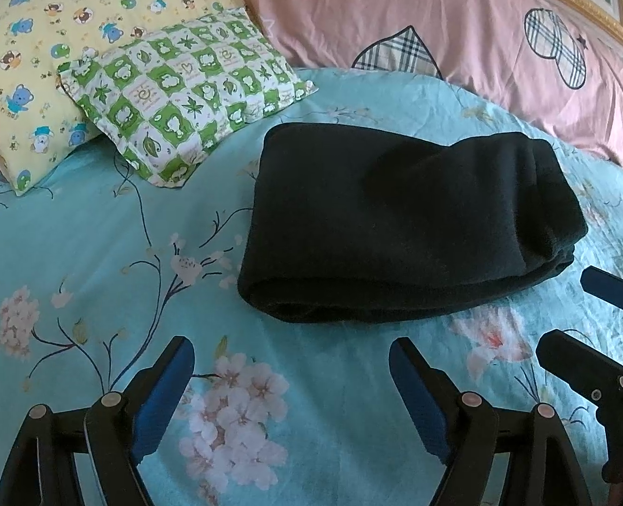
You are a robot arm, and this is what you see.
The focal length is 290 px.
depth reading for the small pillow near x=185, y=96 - 278mm
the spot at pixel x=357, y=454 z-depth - 110mm
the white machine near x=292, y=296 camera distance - not in the image
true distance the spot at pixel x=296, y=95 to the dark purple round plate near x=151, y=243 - dark purple round plate not found
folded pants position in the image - x=410, y=223
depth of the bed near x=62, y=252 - 188mm
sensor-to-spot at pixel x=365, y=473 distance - 103mm
